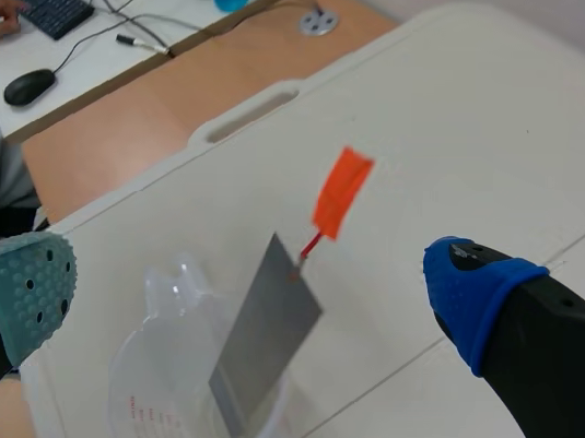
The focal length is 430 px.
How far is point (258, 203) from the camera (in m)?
0.36
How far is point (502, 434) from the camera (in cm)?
25.2
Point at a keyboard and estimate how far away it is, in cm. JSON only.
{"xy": [56, 11], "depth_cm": 95.2}
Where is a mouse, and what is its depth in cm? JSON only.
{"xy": [28, 85], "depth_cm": 82.1}
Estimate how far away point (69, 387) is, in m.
0.31
